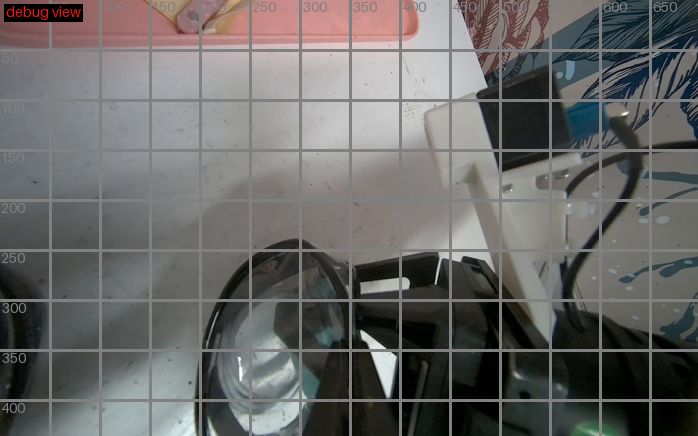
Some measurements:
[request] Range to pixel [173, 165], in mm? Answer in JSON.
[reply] {"estimate_mm": 147}
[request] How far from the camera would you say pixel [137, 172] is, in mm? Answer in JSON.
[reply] {"estimate_mm": 137}
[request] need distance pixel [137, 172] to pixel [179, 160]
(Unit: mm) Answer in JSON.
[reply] {"estimate_mm": 21}
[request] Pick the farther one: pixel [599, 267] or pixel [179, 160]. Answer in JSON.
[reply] {"estimate": "pixel [599, 267]"}
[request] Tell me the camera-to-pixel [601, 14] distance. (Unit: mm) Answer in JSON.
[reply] {"estimate_mm": 368}
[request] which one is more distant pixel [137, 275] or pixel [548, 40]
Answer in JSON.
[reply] {"estimate": "pixel [548, 40]"}
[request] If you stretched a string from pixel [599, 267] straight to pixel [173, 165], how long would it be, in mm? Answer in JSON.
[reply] {"estimate_mm": 730}
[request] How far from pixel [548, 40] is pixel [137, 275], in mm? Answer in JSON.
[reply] {"estimate_mm": 623}
